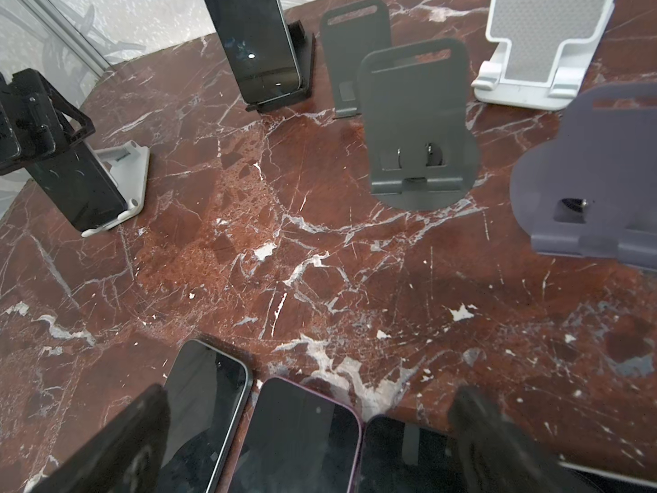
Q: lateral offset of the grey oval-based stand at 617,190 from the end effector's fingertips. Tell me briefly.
Something like 0.147 m right.

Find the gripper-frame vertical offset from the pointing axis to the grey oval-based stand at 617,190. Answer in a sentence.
Move 0.037 m up.

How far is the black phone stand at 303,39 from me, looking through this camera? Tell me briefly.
About 0.390 m.

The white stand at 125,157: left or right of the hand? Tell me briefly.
Left.

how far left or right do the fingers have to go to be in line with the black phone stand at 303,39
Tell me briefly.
Looks like 0.003 m right.

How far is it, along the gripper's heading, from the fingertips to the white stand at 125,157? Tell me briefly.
0.349 m forward.

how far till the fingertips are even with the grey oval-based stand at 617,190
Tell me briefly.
0.071 m ahead.

